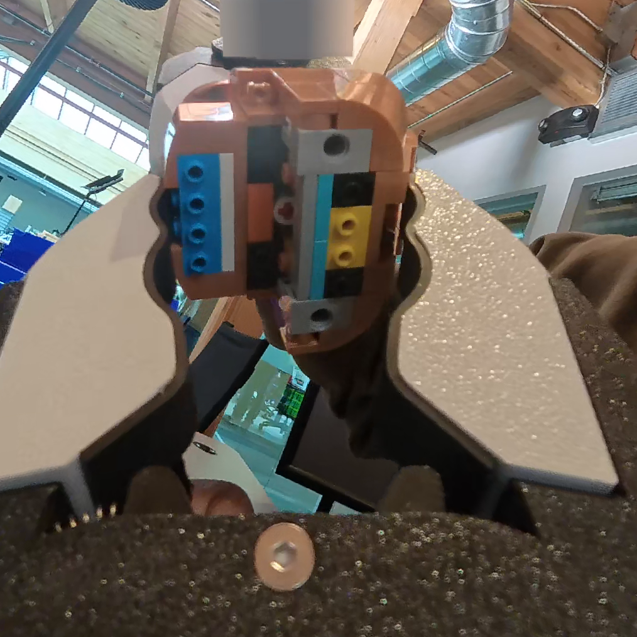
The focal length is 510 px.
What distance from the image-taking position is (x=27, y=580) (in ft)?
0.174

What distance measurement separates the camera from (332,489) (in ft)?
3.494

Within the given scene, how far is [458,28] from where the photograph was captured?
208.6 centimetres

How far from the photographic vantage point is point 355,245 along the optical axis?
0.123 meters

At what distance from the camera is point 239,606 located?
5.3cm

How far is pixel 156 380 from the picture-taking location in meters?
0.074

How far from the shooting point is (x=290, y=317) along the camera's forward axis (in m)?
0.132

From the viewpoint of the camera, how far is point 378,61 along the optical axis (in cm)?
206.5
